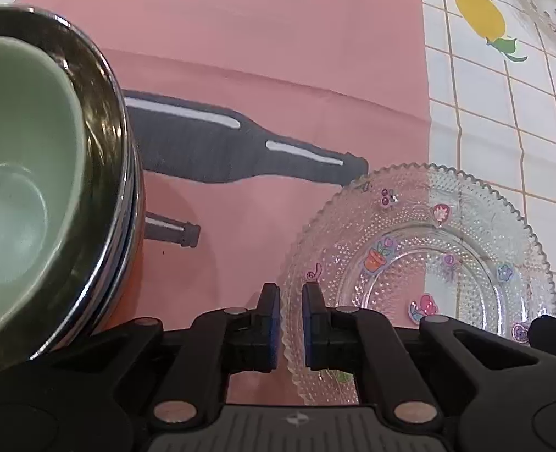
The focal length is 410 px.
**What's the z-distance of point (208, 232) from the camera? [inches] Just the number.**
7.5

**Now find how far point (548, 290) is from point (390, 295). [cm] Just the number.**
9.3

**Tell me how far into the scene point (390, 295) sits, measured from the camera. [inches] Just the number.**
7.5

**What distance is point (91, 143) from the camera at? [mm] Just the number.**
98

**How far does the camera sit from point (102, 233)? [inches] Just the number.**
3.7

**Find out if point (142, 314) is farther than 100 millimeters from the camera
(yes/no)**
yes

